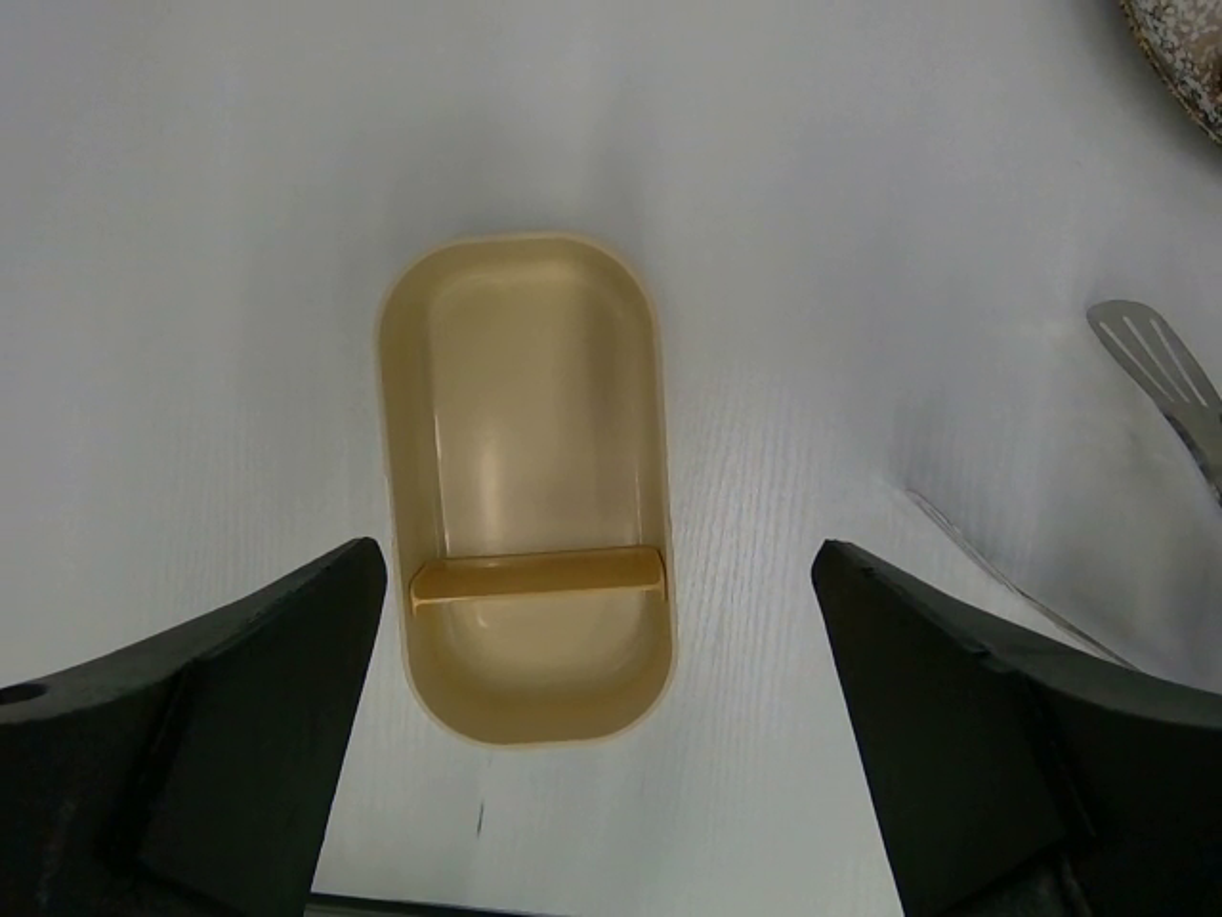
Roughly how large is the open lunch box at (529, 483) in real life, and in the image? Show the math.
Physical span ≈ 19.8 cm
Edge pixels: (508, 238), (552, 744)
Span in the image = √((552 − 508)² + (744 − 238)²) = 508 px
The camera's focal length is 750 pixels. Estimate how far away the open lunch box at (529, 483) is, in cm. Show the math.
Distance = focal length × physical span / span in the image = 750 × 19.8 / 508 = 29.2 cm
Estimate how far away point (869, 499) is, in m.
0.31
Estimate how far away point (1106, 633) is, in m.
0.32
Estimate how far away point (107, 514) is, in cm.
30.9
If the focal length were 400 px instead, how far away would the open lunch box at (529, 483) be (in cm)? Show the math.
Distance = focal length × physical span / span in the image = 400 × 19.8 / 508 = 15.6 cm
